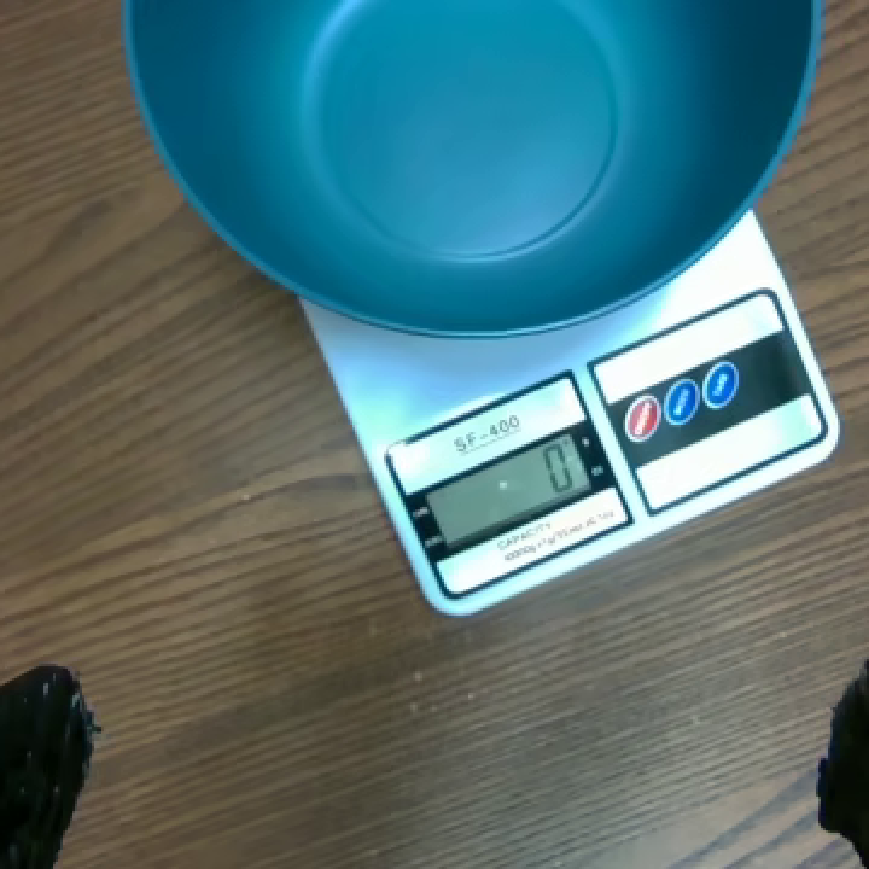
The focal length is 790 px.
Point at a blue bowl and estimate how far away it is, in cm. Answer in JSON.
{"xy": [471, 165], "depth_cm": 24.9}
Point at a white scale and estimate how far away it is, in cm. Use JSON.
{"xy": [556, 442], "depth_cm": 25.9}
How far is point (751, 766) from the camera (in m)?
0.27
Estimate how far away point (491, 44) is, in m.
0.25
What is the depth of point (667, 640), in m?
0.27
